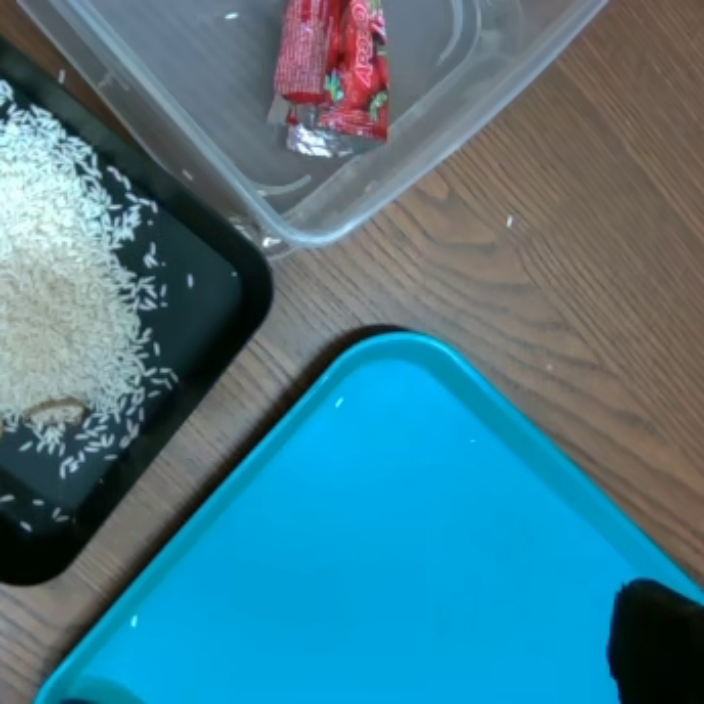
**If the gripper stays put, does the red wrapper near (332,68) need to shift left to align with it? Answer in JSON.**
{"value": true}

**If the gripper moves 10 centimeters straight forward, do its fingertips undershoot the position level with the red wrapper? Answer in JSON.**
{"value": true}

